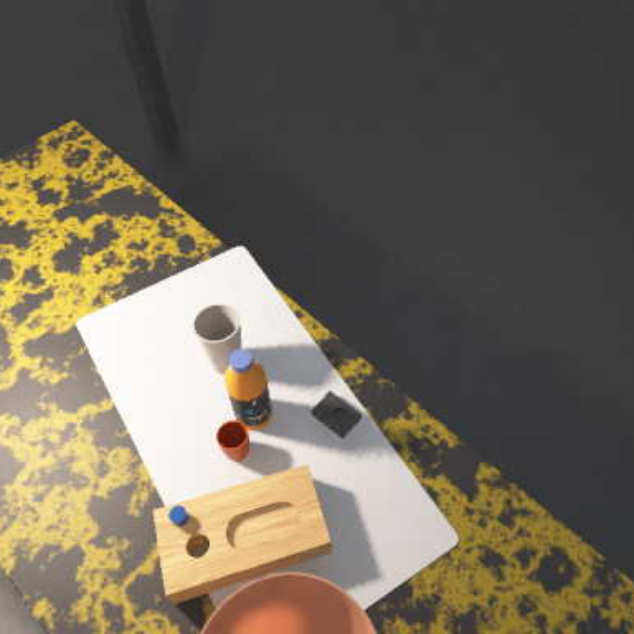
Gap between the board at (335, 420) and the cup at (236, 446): 10 centimeters
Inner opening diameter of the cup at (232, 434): 4 centimeters
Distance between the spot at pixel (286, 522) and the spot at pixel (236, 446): 15 centimeters
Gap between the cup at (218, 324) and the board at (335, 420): 14 centimeters
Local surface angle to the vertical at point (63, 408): 90°
